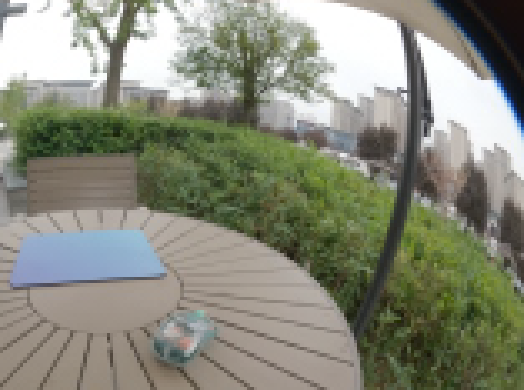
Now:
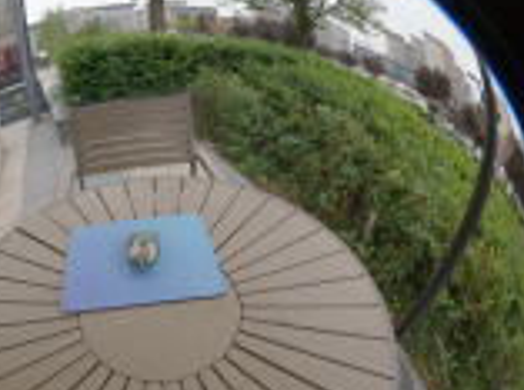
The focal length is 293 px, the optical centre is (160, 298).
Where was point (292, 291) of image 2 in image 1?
[229, 275]
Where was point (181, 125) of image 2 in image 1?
[126, 181]
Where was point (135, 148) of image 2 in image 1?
[82, 200]
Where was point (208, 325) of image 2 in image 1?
[152, 294]
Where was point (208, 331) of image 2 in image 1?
[152, 299]
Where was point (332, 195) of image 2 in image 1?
hidden
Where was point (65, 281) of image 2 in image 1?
[16, 267]
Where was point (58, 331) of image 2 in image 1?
[5, 300]
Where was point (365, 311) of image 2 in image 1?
[303, 289]
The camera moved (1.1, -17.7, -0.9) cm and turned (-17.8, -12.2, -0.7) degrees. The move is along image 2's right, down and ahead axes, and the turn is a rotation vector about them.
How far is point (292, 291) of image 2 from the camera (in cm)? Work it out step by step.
In image 1: (229, 275)
Lens distortion: too large to triangulate
Depth ≈ 44.9 cm
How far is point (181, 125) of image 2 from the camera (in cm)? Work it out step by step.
In image 1: (126, 181)
Lens distortion: too large to triangulate
Depth ≈ 100.4 cm
